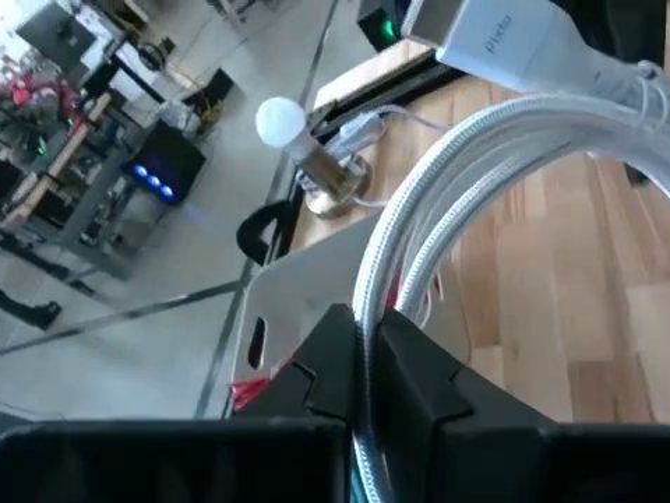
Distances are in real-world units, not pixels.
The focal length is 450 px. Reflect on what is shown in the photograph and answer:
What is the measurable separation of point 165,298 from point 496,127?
299.0 cm

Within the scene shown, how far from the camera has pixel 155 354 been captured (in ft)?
8.29

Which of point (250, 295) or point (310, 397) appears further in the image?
point (250, 295)

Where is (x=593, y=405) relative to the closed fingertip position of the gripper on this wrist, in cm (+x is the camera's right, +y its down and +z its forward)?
(15.8, 7.9, 18.0)

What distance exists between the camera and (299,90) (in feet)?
11.32

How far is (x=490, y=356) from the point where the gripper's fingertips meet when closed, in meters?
0.28

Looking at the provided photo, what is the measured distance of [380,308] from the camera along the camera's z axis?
97mm

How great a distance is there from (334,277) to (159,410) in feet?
6.89

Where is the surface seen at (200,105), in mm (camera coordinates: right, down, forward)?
(-1300, -1405, 4333)

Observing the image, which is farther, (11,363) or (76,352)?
(11,363)

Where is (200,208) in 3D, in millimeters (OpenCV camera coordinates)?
(-996, -313, 3321)

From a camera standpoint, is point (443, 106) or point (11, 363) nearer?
point (443, 106)

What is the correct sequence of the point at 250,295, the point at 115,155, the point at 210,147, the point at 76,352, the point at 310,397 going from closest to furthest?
1. the point at 310,397
2. the point at 250,295
3. the point at 76,352
4. the point at 115,155
5. the point at 210,147

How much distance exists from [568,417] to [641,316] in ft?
0.27

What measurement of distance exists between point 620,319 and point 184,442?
1.136 ft

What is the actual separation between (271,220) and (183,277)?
7.901 ft

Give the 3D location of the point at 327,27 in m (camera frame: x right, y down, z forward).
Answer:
(-0.068, -1.914, 3.858)

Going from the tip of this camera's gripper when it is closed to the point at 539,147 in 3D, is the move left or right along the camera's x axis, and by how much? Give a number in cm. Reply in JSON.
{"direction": "right", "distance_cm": 4.1}

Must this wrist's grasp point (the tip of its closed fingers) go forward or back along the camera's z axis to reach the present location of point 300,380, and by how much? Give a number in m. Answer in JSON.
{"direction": "back", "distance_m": 0.041}

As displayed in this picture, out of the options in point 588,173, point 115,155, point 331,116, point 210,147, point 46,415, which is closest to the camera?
point 588,173

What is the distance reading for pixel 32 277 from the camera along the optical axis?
3.77 m

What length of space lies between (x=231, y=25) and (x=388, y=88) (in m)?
5.38

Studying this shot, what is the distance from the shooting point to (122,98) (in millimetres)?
3829

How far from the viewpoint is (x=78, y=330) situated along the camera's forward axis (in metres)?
3.45

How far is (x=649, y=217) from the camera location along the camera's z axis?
0.34 m

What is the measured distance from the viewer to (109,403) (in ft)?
8.35

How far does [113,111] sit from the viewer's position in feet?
11.82
